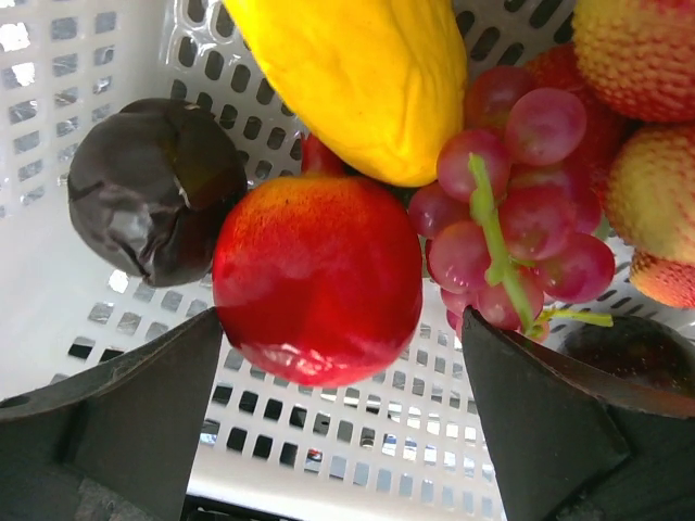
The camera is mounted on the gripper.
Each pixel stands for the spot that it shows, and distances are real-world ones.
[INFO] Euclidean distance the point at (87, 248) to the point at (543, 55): 16.2 cm
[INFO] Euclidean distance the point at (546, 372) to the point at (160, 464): 9.1 cm
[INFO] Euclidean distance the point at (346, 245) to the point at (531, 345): 5.6 cm
